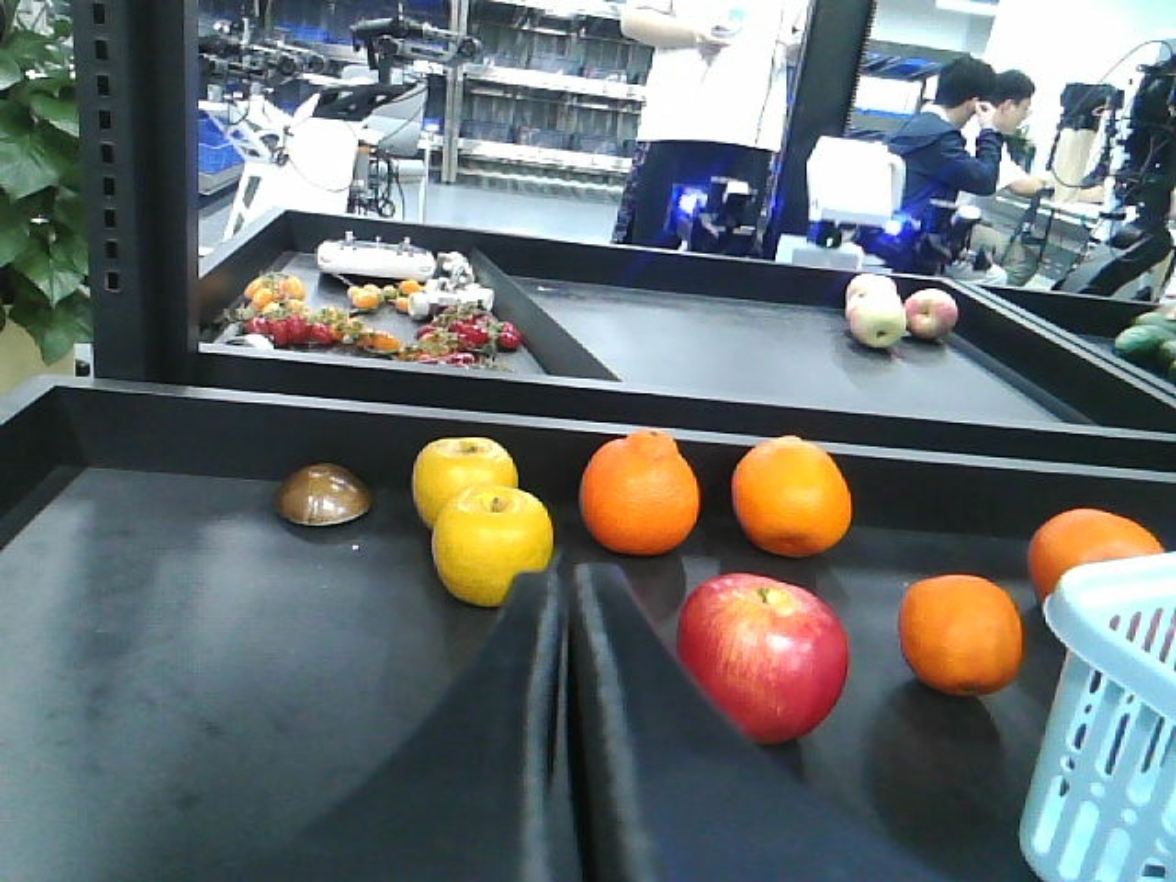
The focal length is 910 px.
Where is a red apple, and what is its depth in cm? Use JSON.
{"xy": [932, 313], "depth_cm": 143.6}
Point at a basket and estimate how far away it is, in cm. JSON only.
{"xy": [1099, 803], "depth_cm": 41.8}
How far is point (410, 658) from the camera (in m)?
0.550
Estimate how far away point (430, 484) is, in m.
0.673
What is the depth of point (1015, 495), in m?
0.823
